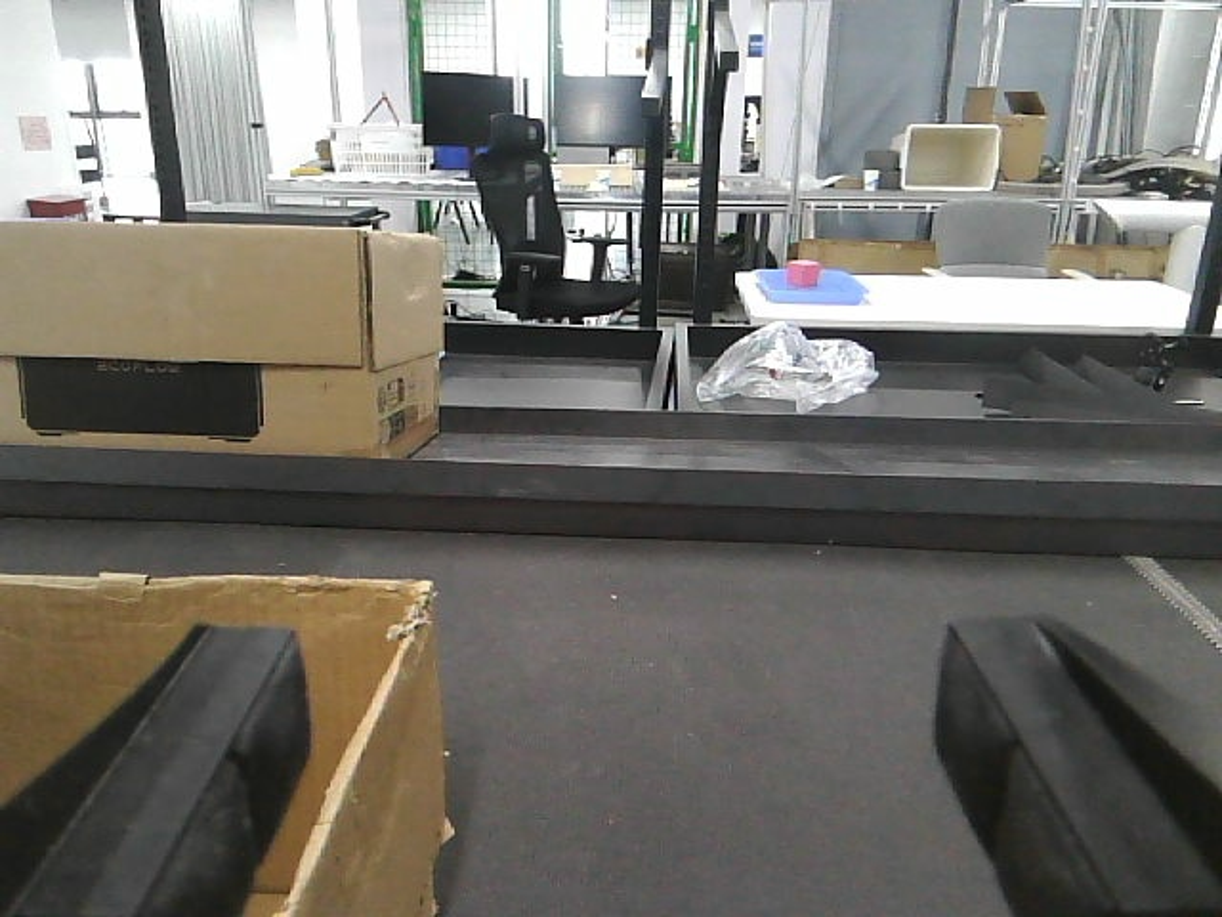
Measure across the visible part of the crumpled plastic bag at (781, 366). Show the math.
Physical size ≈ 26.8 cm
Opposite edges: (715, 361), (877, 374)
Size in pixels = sqrt((877 - 715)^2 + (374 - 361)^2) = 163 px
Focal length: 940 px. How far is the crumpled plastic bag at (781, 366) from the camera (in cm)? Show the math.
Depth = focal length * physical size / size in pixels = 940 * 26.8 / 163 = 154.6 cm
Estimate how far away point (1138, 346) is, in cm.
181.0
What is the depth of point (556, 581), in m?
0.846
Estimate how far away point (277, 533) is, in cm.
93.3
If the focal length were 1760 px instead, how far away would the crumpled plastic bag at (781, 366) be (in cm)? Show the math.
Depth = focal length * physical size / size in pixels = 1760 * 26.8 / 163 = 289.4 cm
